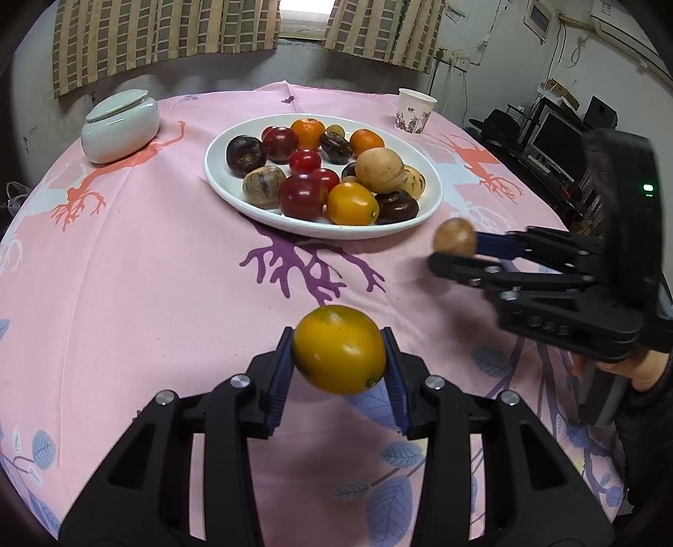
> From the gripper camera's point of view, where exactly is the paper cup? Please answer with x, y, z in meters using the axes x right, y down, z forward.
(0.137, -0.277, 0.372)
